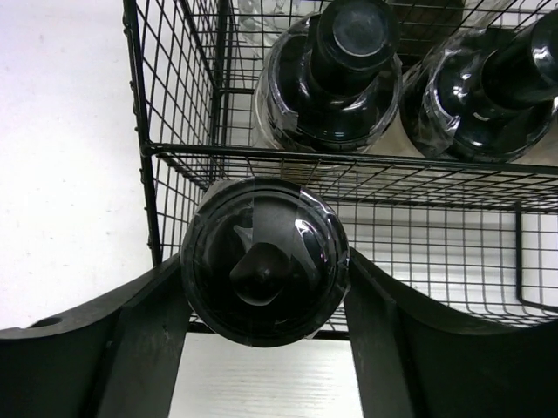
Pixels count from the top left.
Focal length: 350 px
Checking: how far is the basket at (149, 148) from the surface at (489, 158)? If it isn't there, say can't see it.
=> 12.8 centimetres.
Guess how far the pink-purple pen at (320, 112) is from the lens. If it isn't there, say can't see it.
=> can't see it
